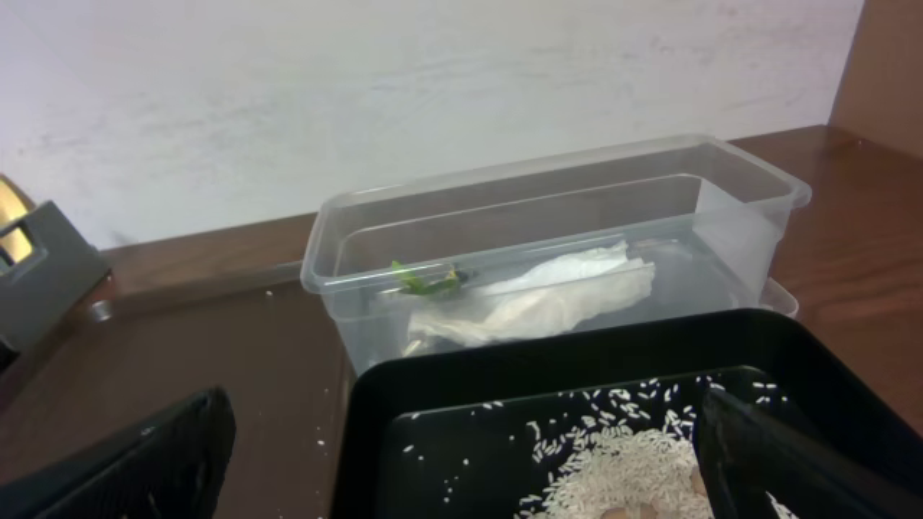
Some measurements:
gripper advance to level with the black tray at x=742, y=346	17.6 cm.
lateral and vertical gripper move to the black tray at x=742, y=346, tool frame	Right by 18.1 cm, down by 10.5 cm.
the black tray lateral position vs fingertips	Right by 18.1 cm.
